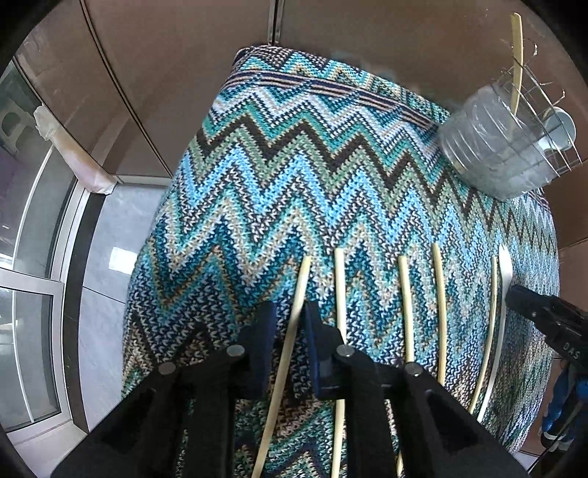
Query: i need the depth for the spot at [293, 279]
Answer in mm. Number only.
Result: 156
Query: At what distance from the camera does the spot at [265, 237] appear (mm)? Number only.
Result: 160
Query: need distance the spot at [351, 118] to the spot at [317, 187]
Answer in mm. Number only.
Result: 94
